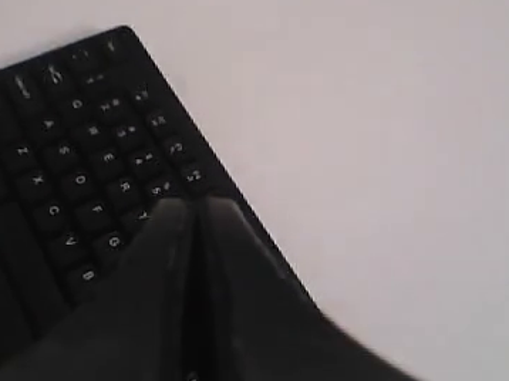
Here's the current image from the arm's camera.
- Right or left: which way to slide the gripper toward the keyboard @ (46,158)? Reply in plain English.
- The keyboard @ (46,158) is positioned to the gripper's left.
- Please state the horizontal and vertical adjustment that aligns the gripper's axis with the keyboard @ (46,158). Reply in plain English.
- To center the keyboard @ (46,158) on the tool axis, the gripper moves 7.2 cm left and 8.9 cm down.
